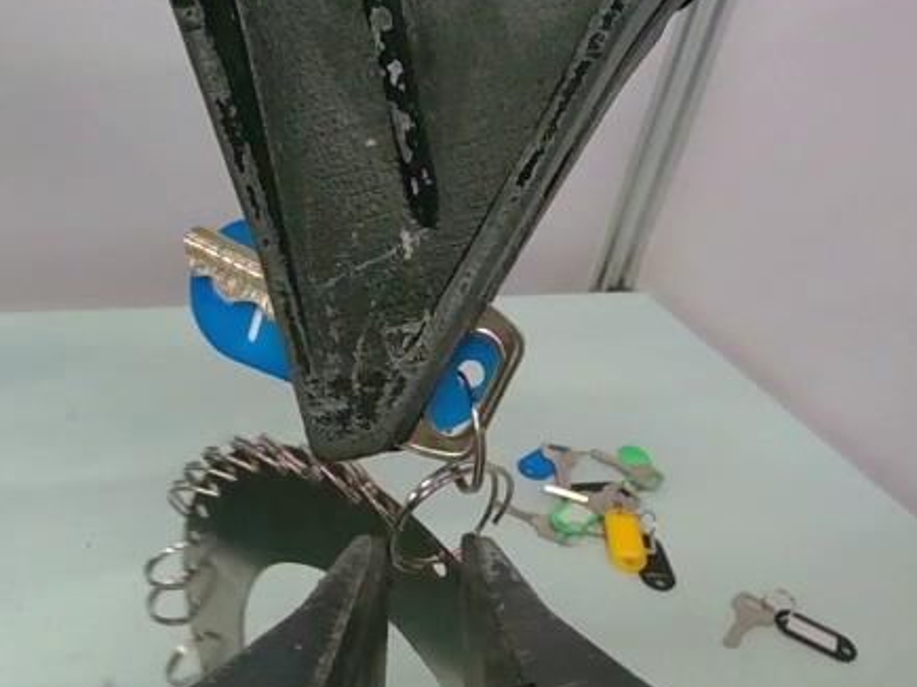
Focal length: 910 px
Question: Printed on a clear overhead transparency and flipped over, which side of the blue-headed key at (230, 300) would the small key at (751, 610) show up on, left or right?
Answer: left

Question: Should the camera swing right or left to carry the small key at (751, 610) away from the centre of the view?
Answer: left

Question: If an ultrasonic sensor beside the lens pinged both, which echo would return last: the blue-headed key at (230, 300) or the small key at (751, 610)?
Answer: the small key

